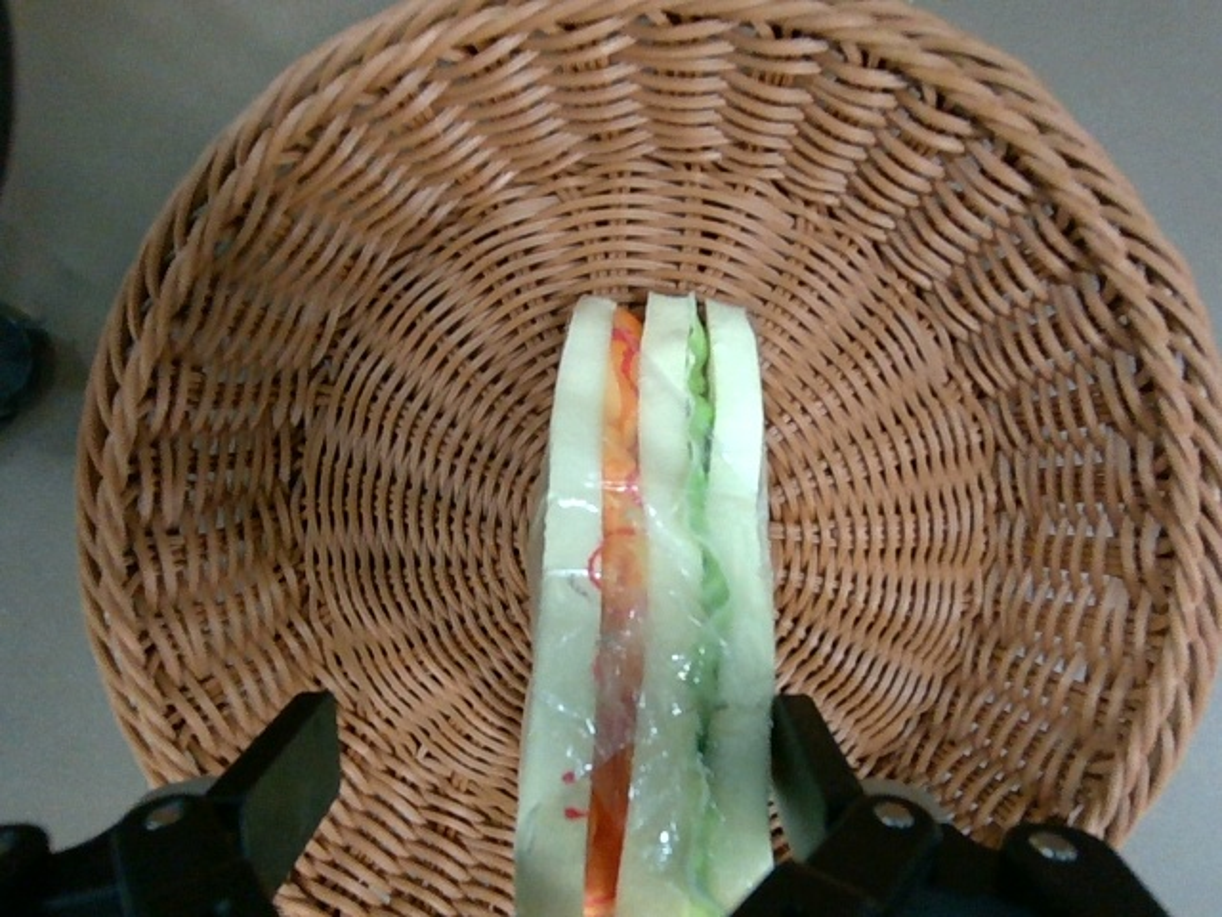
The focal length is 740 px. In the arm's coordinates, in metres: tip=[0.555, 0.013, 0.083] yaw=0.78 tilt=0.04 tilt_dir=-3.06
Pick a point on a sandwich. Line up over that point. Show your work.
Sandwich: pixel (650, 631)
Going straight down, the gripper lands at: (561, 705)
Error right in the picture ≈ 0.020 m
Error up in the picture ≈ 0.016 m
Picture right, in the arm's axes = (cos(yaw), sin(yaw)) = (cos(0.78), sin(0.78)) = (0.711, 0.703)
Picture up, in the arm's axes = (-sin(yaw), cos(yaw)) = (-0.703, 0.711)
Move = error right * picture right + error up * picture up = 0.020 * (0.711, 0.703) + 0.016 * (-0.703, 0.711) = (0.003, 0.025) m
Target = tip + move = (0.555, 0.013) + (0.003, 0.025) = (0.558, 0.038) m
Length of the move = sqrt(0.003^2 + 0.025^2) = 0.025 m
Already lined up (within 0.02 m)? 0.025 >= 0.02, so no
